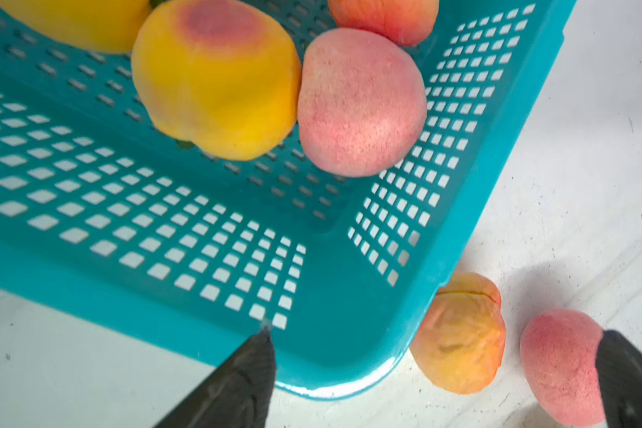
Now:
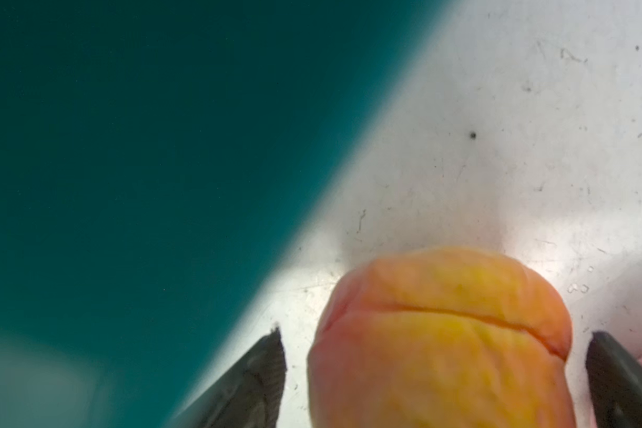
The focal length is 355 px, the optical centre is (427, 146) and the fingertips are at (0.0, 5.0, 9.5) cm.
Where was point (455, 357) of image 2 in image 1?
[461, 303]
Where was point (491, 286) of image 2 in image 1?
[470, 282]
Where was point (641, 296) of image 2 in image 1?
[534, 288]
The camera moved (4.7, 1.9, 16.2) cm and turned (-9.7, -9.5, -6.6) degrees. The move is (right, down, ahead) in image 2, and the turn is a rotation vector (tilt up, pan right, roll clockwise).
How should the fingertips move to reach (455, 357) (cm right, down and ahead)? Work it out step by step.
Match in image 1: (461, 303)
Lens distortion: small, but non-square pixels can throw off triangulation
Depth ≈ 7.4 cm
Right of the camera ≈ 0.6 cm
Down from the camera ≈ 4.1 cm
From the fingertips = (right, down, depth) - fingertips = (0.6, 4.1, 7.4) - (0.0, 5.0, 9.5) = (0.6, -0.9, -2.1) cm
Between the fingers? maybe
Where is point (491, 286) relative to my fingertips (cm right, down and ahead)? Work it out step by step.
Match in image 1: (470, 282)
Lens distortion: small, but non-square pixels can throw off triangulation
Depth ≈ 8.7 cm
Right of the camera ≈ 1.6 cm
Down from the camera ≈ 3.2 cm
From the fingertips = (right, down, depth) - fingertips = (1.6, 3.2, 8.7) - (0.0, 5.0, 9.5) = (1.6, -1.8, -0.8) cm
Between the fingers? no
